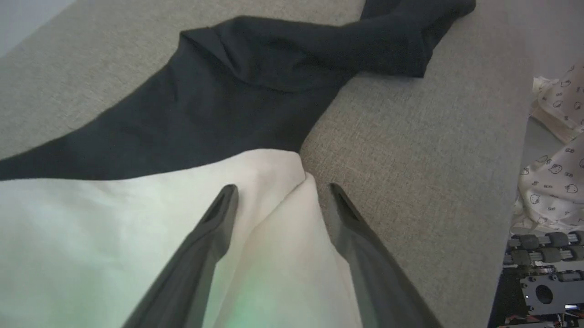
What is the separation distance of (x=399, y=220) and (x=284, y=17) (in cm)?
17.7

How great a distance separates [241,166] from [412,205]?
10.3 cm

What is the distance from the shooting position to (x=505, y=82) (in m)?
0.18

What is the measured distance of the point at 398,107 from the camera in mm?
160

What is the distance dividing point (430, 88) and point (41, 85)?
29.9cm

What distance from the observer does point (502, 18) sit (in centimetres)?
20.9

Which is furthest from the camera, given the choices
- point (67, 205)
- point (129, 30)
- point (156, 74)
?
point (129, 30)

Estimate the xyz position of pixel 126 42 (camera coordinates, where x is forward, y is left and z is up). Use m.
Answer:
(0.178, 0.134, 0.096)

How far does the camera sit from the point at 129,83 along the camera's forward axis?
0.508 feet

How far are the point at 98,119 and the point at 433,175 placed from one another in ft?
0.70

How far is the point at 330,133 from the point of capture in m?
0.15

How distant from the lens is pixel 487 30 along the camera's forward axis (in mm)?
202

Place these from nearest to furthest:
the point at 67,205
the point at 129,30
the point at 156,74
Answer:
1. the point at 67,205
2. the point at 156,74
3. the point at 129,30

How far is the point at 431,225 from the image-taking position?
0.13 metres

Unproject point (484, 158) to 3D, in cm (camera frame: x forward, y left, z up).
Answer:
(15.3, -13.7, 0.0)

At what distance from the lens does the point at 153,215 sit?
0.12 meters

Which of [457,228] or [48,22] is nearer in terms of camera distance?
[457,228]

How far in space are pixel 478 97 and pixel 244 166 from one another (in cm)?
19.0

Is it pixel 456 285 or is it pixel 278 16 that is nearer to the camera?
pixel 456 285

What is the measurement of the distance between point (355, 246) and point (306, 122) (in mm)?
95

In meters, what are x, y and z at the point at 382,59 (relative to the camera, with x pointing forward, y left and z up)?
(0.158, -0.066, 0.070)

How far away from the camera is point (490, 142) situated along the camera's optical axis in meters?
0.16

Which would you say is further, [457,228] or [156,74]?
[156,74]
